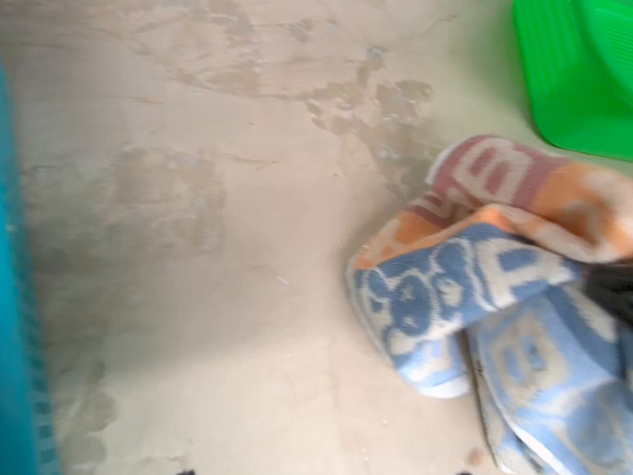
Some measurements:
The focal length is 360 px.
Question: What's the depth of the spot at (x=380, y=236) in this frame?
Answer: ~0.246 meters

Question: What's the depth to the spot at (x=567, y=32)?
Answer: ~0.302 meters

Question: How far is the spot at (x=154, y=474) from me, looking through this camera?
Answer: ~0.201 meters

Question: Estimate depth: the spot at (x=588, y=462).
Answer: ~0.177 meters

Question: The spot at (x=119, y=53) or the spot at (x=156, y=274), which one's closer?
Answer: the spot at (x=156, y=274)

